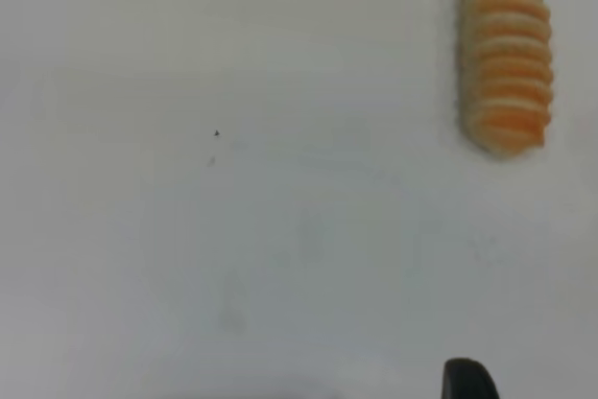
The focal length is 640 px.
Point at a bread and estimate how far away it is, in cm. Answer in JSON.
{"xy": [506, 78], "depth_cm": 44.7}
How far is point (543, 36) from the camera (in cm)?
46.5
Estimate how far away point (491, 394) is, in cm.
11.1
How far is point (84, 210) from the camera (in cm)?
43.5
